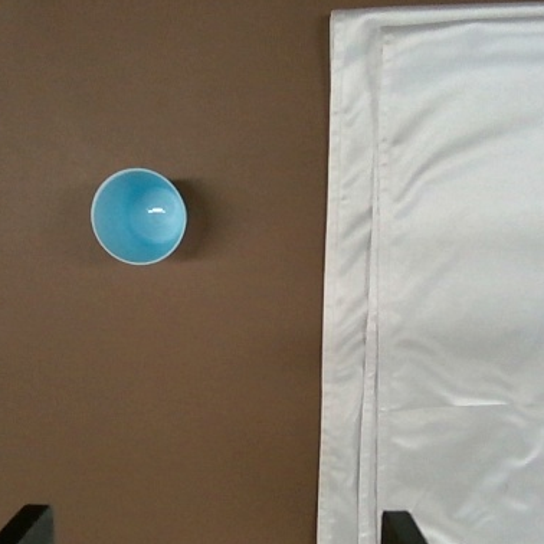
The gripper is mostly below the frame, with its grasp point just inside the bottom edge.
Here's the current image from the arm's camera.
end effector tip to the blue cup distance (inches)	16.1
